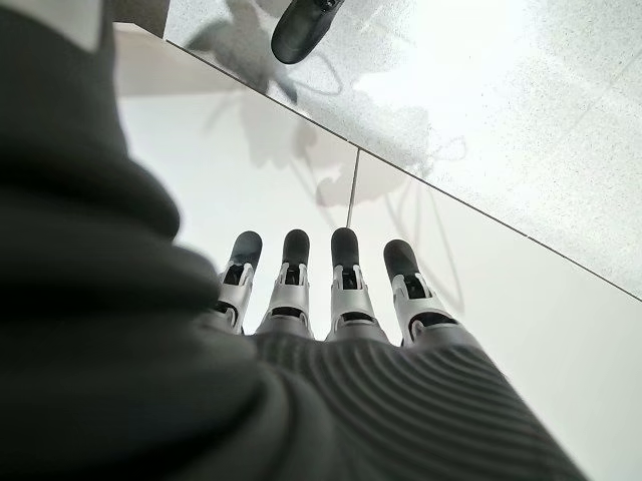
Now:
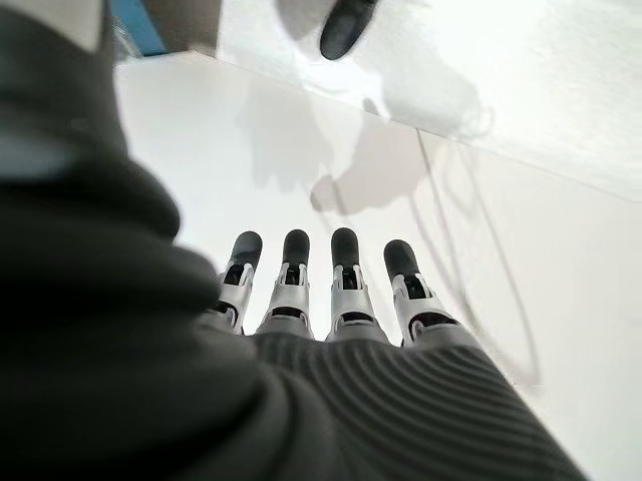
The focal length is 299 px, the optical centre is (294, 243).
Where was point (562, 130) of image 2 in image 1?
[494, 173]
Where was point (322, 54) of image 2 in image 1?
[275, 55]
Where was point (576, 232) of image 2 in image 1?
[490, 273]
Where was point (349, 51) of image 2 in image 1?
[304, 58]
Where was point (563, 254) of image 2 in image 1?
[472, 293]
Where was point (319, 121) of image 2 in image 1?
[256, 122]
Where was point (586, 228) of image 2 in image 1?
[501, 270]
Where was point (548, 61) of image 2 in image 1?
[489, 104]
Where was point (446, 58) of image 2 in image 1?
[397, 84]
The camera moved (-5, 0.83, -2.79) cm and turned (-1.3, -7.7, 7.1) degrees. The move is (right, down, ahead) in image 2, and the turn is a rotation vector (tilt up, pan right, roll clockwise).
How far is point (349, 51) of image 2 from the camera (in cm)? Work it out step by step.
Same point in image 1: (304, 58)
Lens distortion: small
Without the rotation = (304, 58) rotated by (1.3, 7.7, -7.1) degrees = (321, 45)
Parallax in x = 321 - 349 = -28 px
Pixels from centre = 321 - 294 = 27 px
Depth = (focal length * move right - pixels from centre * move ahead) / parallax = (299 * (-5) - 27 * (-2.79)) / (-28) = (-1495 - (-75.33)) / (-28) = -1419.67 / (-28) = 50.7 cm
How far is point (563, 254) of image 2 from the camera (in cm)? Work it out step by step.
Same point in image 1: (472, 293)
Lens distortion: small
Without the rotation = (472, 293) rotated by (1.3, 7.7, -7.1) degrees = (536, 264)
Parallax in x = 536 - 563 = -27 px
Pixels from centre = 536 - 294 = 242 px
Depth = (focal length * move right - pixels from centre * move ahead) / parallax = (299 * (-5) - 242 * (-2.79)) / (-27) = (-1495 - (-675.18)) / (-27) = -819.82 / (-27) = 30.4 cm
